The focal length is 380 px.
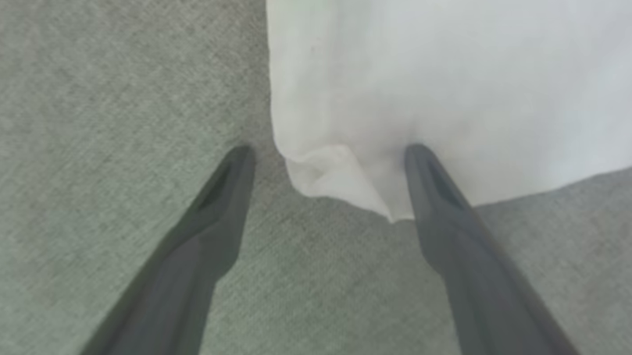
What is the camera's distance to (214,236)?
0.268 feet

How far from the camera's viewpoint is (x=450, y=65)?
3.70 inches

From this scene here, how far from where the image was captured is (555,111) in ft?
0.310

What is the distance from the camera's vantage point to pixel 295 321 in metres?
0.119

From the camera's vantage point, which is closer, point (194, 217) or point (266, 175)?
point (194, 217)

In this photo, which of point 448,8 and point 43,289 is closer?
point 448,8

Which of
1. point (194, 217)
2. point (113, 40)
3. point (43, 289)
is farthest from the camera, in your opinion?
point (43, 289)

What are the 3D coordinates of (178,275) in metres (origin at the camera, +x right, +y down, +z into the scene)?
(-0.025, 0.017, 0.073)

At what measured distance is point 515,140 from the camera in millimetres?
98

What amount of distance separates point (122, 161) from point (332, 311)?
74mm

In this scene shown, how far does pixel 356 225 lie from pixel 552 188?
55mm

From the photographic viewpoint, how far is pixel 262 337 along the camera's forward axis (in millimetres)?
122

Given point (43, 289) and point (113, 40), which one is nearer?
point (113, 40)

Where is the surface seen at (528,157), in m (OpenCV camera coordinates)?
(0.058, -0.005, 0.099)

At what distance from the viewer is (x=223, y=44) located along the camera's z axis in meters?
0.099

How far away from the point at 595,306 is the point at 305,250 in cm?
8.8

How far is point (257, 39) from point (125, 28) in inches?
1.44

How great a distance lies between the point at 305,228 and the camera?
111 millimetres

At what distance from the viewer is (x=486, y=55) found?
9.2 centimetres

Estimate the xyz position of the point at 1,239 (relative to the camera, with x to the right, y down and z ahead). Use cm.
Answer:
(-9.6, 1.9, 12.4)

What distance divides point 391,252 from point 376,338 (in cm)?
2.8

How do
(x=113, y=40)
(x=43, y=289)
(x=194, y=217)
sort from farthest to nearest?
(x=43, y=289)
(x=113, y=40)
(x=194, y=217)

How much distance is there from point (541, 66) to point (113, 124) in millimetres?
117
